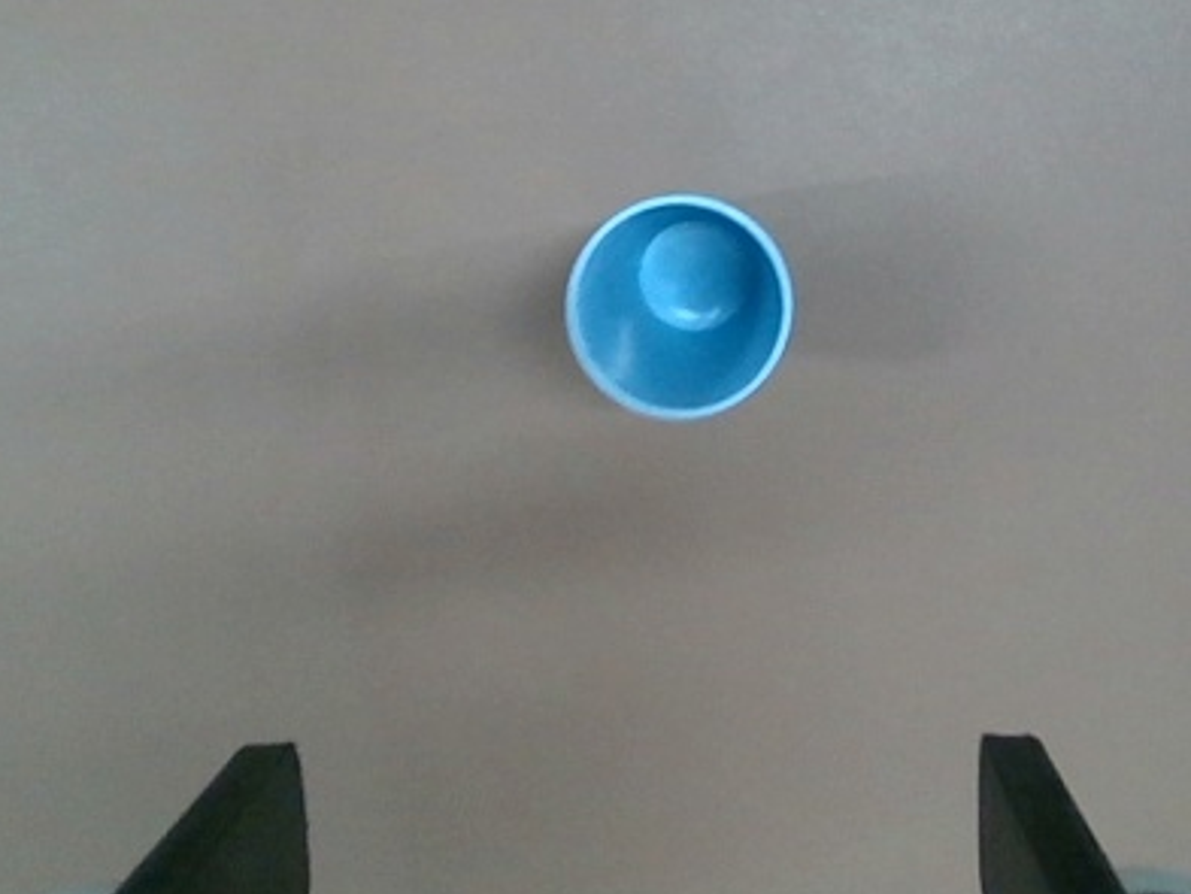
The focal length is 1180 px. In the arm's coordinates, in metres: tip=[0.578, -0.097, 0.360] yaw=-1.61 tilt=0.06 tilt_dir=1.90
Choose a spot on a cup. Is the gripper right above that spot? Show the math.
Cup: pixel (680, 307)
Spot straight below the gripper: (725, 390)
Error right in the image: about -0.023 m
Error up in the image: about 0.023 m
Image right, in the arm's axes = (cos(yaw), sin(yaw)) = (cos(-1.61), sin(-1.61)) = (-0.039, -0.999)
Image up, in the arm's axes = (-sin(yaw), cos(yaw)) = (0.999, -0.039)
Move = error right * image right + error up * image up = -0.023 * (-0.039, -0.999) + 0.023 * (0.999, -0.039) = (0.024, 0.022) m
Goal = tip + move = (0.578, -0.097) + (0.024, 0.022) = (0.602, -0.075) m
Length of the move = sqrt(0.024^2 + 0.022^2) = 0.033 m
Lined up (within 0.02 m)? 0.033 >= 0.02, so no
